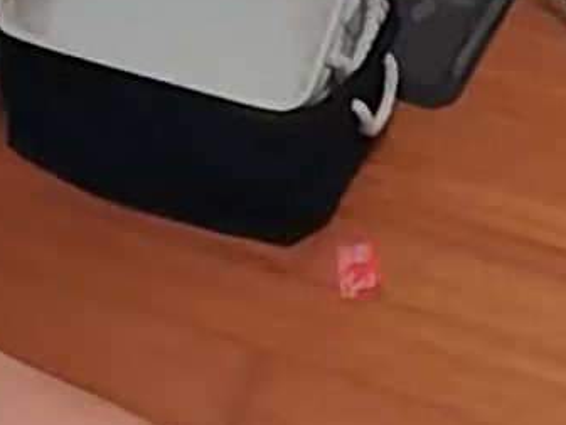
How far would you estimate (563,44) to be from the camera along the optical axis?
172.8 cm

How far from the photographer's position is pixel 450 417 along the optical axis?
1357mm

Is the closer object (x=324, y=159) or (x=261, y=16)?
(x=324, y=159)

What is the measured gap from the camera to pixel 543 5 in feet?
5.801

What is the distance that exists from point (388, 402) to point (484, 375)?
114 mm

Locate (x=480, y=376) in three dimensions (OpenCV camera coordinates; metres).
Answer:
(0.226, 0.187, 1.376)

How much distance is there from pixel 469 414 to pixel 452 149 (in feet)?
1.371

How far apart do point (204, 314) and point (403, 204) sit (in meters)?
0.313

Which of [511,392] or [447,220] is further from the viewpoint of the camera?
[447,220]

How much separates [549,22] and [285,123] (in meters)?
0.556

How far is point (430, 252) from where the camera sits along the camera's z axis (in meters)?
1.528

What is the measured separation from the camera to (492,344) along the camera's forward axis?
4.595 ft

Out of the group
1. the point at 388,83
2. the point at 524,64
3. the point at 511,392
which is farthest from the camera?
the point at 524,64

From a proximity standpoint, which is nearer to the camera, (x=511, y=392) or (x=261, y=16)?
(x=511, y=392)

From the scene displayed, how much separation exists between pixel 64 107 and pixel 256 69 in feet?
0.852

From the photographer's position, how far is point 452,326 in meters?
1.421

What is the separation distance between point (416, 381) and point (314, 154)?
28.7cm

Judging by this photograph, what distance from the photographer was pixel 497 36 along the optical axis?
1747mm

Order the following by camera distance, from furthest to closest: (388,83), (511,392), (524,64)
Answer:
(524,64) > (388,83) > (511,392)

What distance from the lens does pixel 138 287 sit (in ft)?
4.922

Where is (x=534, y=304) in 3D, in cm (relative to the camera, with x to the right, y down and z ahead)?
(30.6, 11.1, 146.0)

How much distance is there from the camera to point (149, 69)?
1414 mm

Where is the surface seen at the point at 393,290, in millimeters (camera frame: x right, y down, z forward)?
(133, 94, 1446)
